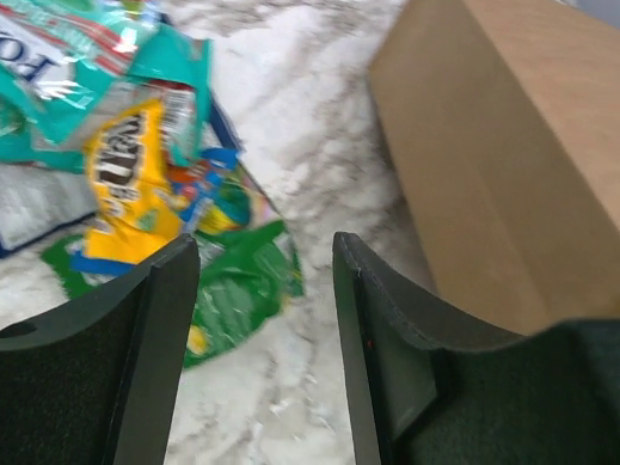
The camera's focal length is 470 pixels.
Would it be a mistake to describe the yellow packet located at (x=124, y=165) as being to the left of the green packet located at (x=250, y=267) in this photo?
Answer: No
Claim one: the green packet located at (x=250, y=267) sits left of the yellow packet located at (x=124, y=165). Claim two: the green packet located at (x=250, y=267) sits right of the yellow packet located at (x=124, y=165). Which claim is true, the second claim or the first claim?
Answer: The second claim
